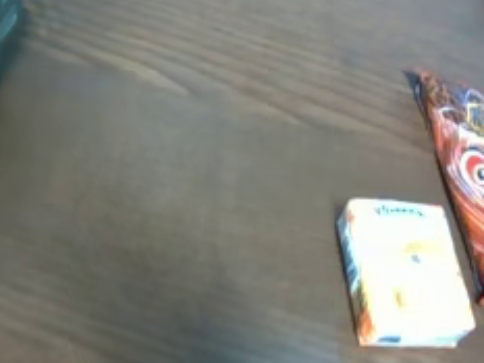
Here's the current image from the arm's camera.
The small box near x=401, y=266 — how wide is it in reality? 0.058 m.
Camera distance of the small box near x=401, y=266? 0.335 m.
